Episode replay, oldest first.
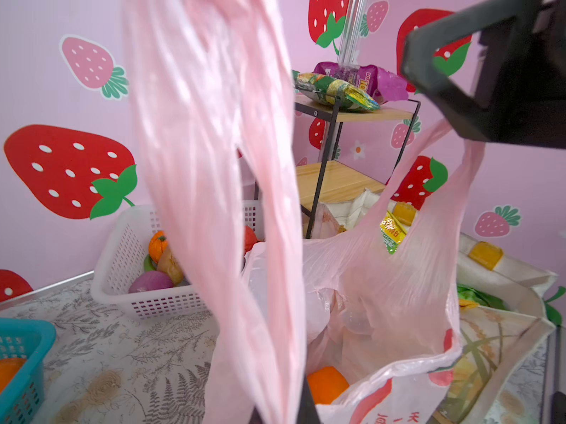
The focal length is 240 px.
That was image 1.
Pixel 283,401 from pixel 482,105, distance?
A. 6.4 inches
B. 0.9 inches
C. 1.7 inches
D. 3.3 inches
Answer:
A
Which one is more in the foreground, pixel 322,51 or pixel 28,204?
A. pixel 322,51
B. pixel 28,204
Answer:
B
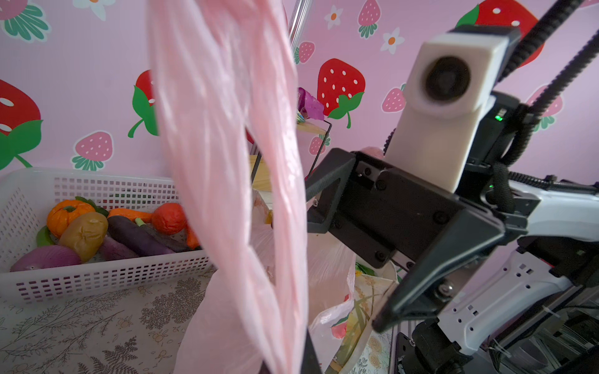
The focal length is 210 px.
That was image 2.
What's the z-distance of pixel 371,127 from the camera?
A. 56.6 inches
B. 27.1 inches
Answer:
B
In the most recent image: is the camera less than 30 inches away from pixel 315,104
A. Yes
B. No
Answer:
A
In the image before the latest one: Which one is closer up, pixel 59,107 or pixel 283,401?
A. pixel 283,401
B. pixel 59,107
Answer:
A
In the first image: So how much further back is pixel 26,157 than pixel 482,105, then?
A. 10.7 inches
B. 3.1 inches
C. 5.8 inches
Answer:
A
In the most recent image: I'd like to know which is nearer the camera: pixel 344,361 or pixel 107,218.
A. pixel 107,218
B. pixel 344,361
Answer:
B
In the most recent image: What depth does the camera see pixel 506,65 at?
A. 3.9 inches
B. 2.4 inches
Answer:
A
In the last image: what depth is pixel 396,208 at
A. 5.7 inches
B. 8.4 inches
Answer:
A
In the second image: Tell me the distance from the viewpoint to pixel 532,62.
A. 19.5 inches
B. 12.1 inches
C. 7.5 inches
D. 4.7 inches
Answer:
A
